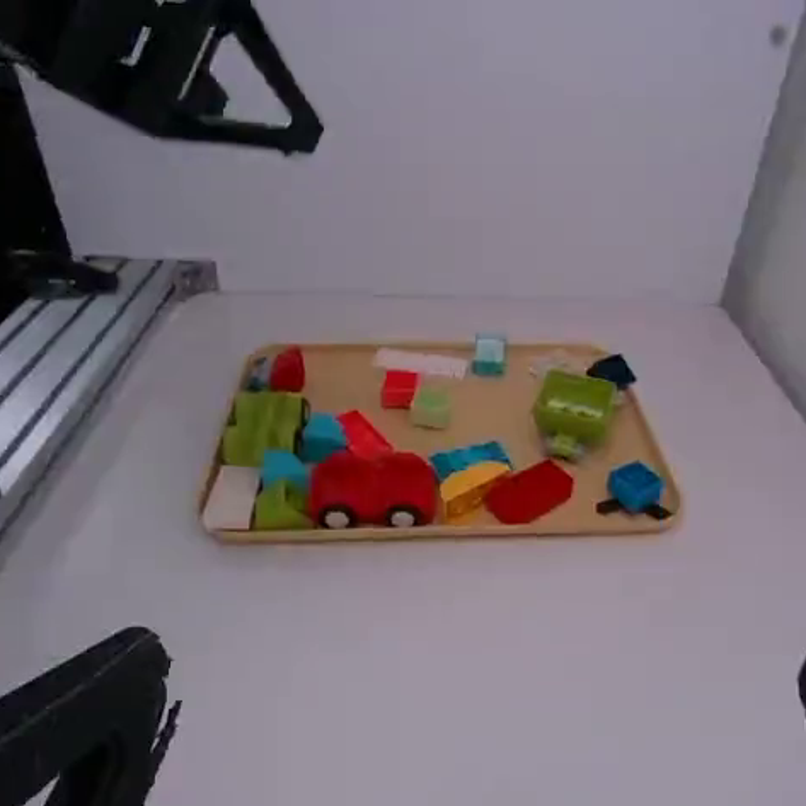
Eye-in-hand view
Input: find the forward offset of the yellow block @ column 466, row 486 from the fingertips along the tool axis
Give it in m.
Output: 0.360 meters
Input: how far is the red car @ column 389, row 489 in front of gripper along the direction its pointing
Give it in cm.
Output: 35.4 centimeters
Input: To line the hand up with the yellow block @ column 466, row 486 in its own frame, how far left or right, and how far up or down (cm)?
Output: 1.6 centimeters left, 19.4 centimeters down
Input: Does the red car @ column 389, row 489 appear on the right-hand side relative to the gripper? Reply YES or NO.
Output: NO
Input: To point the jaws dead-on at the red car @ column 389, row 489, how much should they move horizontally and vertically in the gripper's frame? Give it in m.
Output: 0.073 meters left, 0.193 meters down
